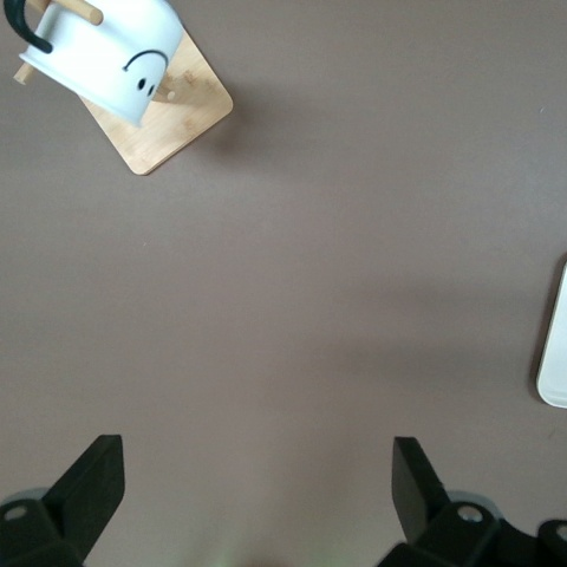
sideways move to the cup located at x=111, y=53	11.2 cm to the left
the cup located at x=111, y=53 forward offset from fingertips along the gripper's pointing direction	17.1 cm
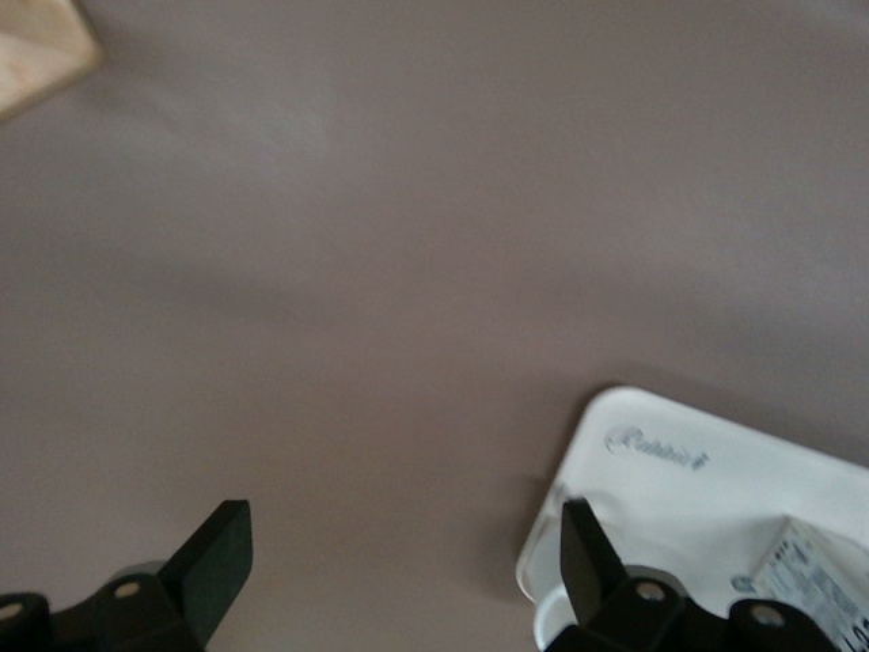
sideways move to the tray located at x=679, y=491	21.9 cm to the right
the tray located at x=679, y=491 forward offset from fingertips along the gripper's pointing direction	28.4 cm
